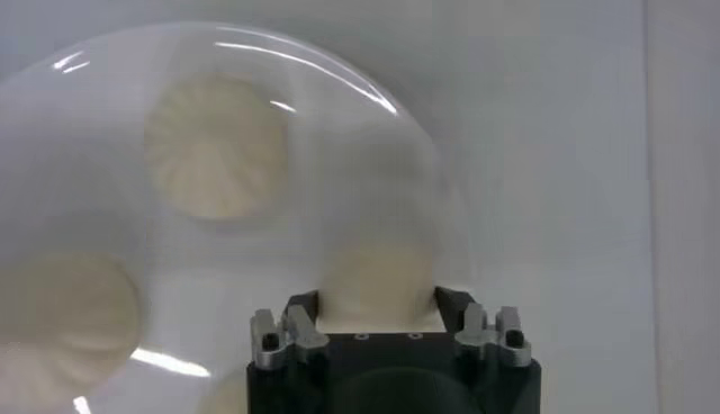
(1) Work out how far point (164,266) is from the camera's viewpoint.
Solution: about 223 mm
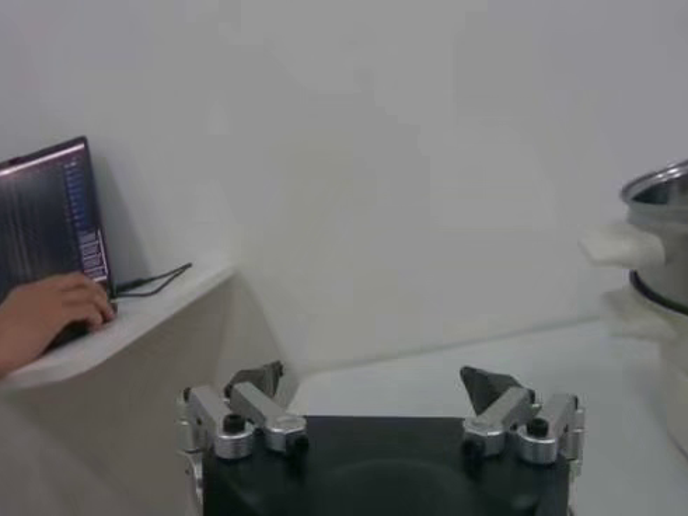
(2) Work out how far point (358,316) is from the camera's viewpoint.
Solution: about 699 mm
